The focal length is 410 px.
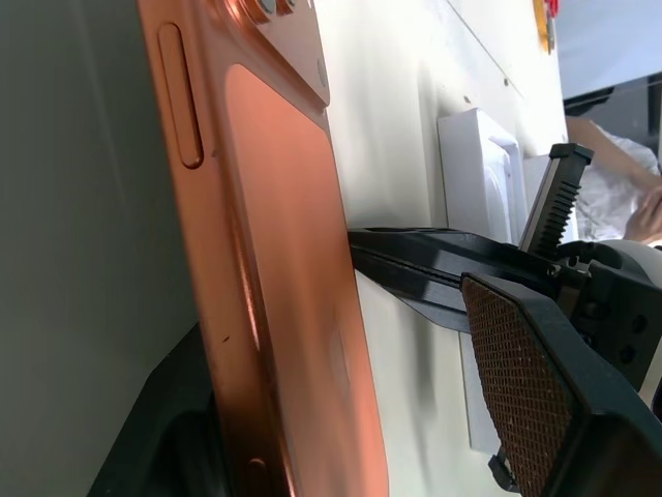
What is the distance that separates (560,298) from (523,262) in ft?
0.056

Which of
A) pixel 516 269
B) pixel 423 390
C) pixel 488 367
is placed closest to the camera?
pixel 488 367

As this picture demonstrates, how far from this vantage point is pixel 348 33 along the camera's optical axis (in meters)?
0.152

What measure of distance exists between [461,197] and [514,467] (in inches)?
6.19

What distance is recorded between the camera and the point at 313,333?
0.080 m

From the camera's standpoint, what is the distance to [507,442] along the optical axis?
0.259 ft

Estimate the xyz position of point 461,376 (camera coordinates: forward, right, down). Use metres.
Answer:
(0.218, 0.070, 0.068)

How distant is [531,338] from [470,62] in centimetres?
25.7

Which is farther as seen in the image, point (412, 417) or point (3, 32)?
point (412, 417)

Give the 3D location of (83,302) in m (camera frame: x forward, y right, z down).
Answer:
(0.071, -0.044, 0.009)

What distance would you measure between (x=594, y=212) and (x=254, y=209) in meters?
1.275

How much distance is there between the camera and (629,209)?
3.486 feet

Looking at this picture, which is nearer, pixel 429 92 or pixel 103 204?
pixel 103 204

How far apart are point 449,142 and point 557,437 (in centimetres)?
17.8

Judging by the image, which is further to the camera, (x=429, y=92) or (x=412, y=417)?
(x=429, y=92)

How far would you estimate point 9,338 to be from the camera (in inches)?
2.48

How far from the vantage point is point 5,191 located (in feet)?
0.210

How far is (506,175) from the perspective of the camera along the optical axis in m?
0.272

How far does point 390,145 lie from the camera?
17.2 centimetres

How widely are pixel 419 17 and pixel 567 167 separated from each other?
111mm

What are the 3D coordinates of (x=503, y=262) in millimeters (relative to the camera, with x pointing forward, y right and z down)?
(140, 59, 4)

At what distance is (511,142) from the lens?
0.272 meters

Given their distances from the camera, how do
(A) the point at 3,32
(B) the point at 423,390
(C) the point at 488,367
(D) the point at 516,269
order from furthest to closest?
(B) the point at 423,390, (D) the point at 516,269, (C) the point at 488,367, (A) the point at 3,32
